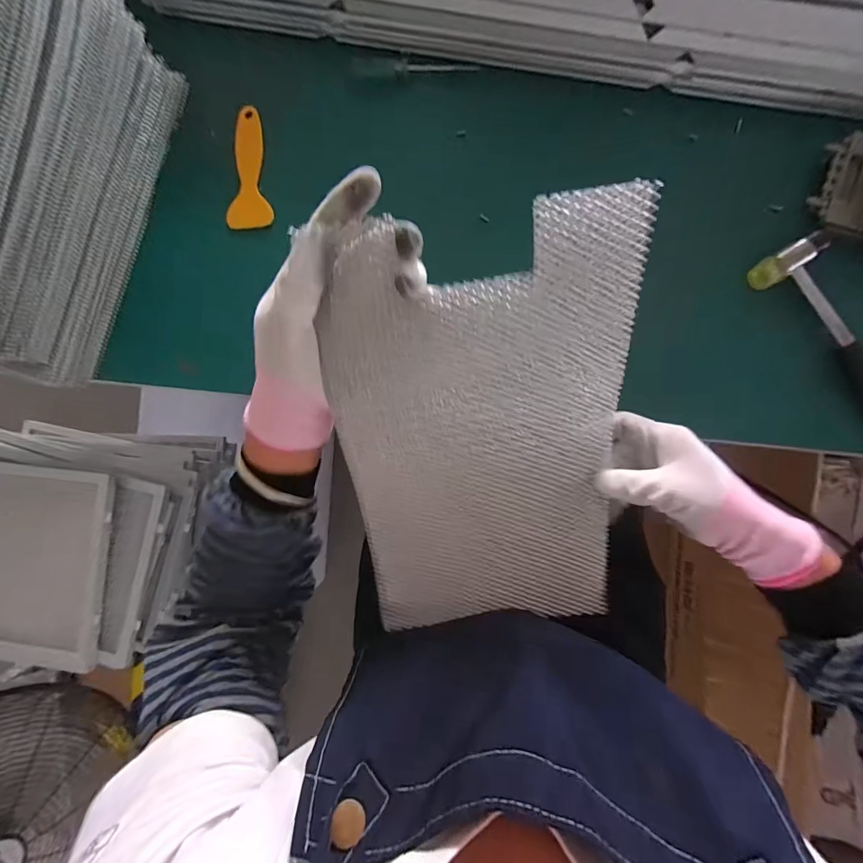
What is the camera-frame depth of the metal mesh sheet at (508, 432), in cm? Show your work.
Edges: (539, 195), (539, 616)
True span across the line of sight: about 30.9 cm
Apparent span = 616 - 195 = 421 px
Focal length: about 400 px
Depth = focal length * true span / apparent span = 400 * 30.9 / 421 = 29.4 cm
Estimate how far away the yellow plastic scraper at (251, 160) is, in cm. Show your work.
Edges: (250, 105), (250, 230)
True span across the line of sight: about 12.7 cm
Apparent span = 230 - 105 = 125 px
Depth = focal length * true span / apparent span = 400 * 12.7 / 125 = 40.6 cm
